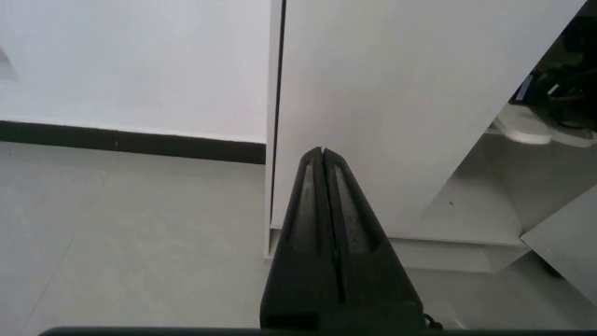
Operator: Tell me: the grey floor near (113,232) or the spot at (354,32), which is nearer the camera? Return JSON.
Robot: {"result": "spot at (354,32)"}
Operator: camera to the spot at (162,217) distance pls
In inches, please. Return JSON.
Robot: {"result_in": 23.4}
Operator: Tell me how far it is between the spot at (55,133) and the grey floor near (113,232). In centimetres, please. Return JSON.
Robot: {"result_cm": 26.8}
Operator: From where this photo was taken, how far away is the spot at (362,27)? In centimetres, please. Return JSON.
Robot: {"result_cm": 23.8}
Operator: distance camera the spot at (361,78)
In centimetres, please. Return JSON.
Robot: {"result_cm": 27.3}
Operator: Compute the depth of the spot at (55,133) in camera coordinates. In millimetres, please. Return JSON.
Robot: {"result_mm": 638}
